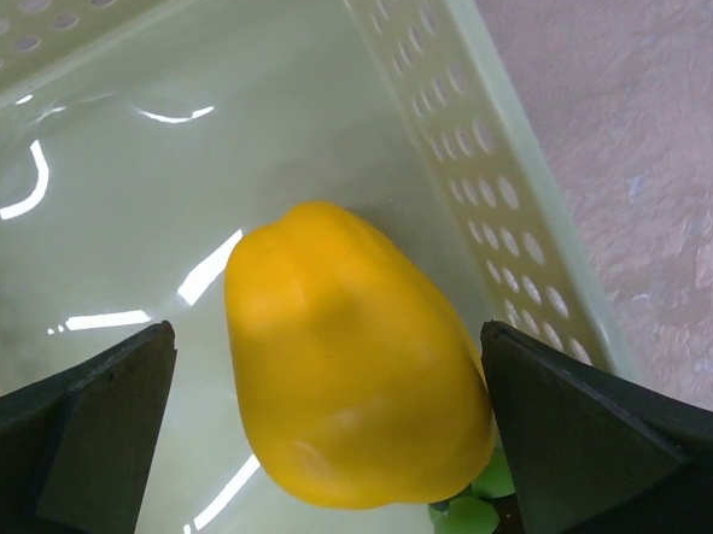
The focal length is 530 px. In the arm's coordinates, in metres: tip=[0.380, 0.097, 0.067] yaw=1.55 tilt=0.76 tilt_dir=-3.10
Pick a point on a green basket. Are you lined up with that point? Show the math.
Green basket: pixel (148, 97)
Going straight down, the gripper lands at: (327, 344)
Error right in the picture ≈ -0.067 m
Error up in the picture ≈ 0.080 m
Picture right, in the arm's axes = (cos(yaw), sin(yaw)) = (cos(1.55), sin(1.55)) = (0.021, 1.000)
Picture up, in the arm's axes = (-sin(yaw), cos(yaw)) = (-1.000, 0.021)
Move = error right × picture right + error up × picture up = -0.067 × (0.021, 1.000) + 0.080 × (-1.000, 0.021) = (-0.081, -0.065) m
Goal = tip + move = (0.380, 0.097) + (-0.081, -0.065) = (0.299, 0.032) m
Distance to move = √((-0.081)² + (-0.065)²) = 0.104 m
Lined up (within 0.02 m)? 0.104 ≥ 0.02, so no
